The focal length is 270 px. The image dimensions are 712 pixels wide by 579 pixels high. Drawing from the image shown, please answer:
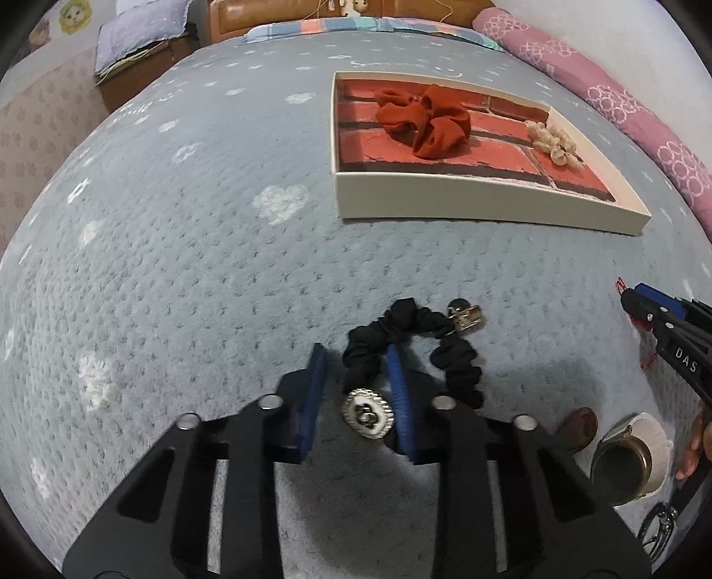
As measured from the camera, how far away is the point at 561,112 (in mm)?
369

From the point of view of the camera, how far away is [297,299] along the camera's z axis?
140 mm

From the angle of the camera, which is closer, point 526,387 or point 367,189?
point 526,387

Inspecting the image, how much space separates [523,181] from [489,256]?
110 mm

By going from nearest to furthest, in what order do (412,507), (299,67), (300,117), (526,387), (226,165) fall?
(412,507), (526,387), (226,165), (300,117), (299,67)

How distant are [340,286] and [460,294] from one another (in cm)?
6.5

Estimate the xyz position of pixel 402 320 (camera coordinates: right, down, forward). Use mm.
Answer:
(21, 17, 124)

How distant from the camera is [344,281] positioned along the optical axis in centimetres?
14.6

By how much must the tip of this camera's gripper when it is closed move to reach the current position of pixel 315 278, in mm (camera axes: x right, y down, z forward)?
(-21, -38, 16)

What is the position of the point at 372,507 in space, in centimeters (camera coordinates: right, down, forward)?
(0.7, 9.4, 8.8)

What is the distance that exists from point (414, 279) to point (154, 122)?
0.479m

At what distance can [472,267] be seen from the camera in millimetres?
151

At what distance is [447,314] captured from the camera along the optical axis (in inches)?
5.33

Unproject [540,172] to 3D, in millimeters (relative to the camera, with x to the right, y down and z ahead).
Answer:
(184, -111, 213)

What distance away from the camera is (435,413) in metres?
0.071

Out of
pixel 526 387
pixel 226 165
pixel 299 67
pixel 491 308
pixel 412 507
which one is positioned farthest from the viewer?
pixel 299 67

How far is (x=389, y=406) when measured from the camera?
102 mm

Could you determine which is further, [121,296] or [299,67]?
[299,67]

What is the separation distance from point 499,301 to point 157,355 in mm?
192

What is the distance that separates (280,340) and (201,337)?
0.044 m

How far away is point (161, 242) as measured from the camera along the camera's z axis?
0.519 feet

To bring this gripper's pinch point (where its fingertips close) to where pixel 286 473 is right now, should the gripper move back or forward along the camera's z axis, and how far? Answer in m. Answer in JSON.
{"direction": "back", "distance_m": 0.036}

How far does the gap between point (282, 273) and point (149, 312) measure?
88 mm

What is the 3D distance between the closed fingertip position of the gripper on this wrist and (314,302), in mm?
34

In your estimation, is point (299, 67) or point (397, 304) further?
point (299, 67)

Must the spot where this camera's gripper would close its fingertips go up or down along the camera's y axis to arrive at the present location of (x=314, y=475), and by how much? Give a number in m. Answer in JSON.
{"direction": "down", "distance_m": 0.046}

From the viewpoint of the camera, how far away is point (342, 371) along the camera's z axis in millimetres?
121
